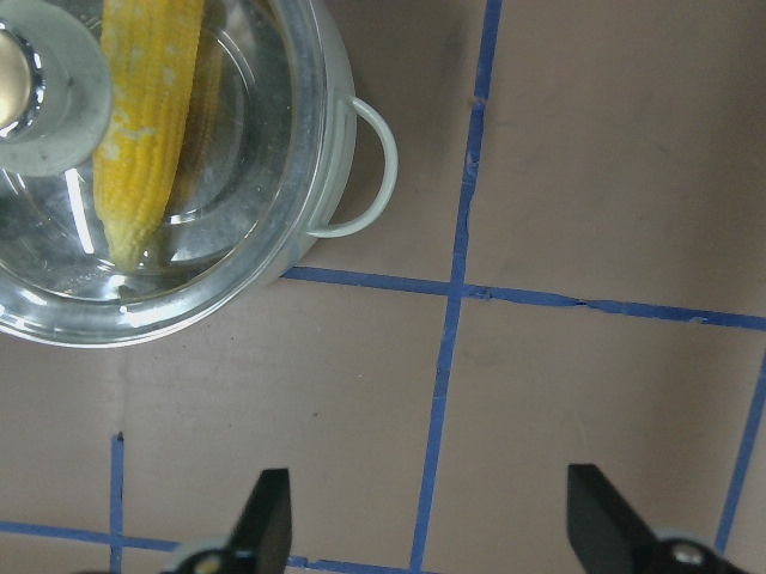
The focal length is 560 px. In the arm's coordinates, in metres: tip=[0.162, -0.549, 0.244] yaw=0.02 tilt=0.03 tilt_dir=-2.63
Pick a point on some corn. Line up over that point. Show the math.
Corn: at (145, 133)
Going straight down, the gripper lands at: (412, 321)
Offset right in the image ≈ -0.145 m
Offset up in the image ≈ 0.125 m
Image right, in the arm's axes = (cos(yaw), sin(yaw)) = (cos(0.02), sin(0.02)) = (1.000, 0.020)
Image up, in the arm's axes = (-sin(yaw), cos(yaw)) = (-0.020, 1.000)
Move = offset right · image right + offset up · image up = -0.145 · (1.000, 0.020) + 0.125 · (-0.020, 1.000) = (-0.147, 0.122) m
Target = tip + move = (0.162, -0.549) + (-0.147, 0.122) = (0.015, -0.427) m
Distance to move = √((-0.147)² + 0.122²) = 0.191 m
Lined up to begin with (within 0.02 m)? 0.191 ≥ 0.02, so no
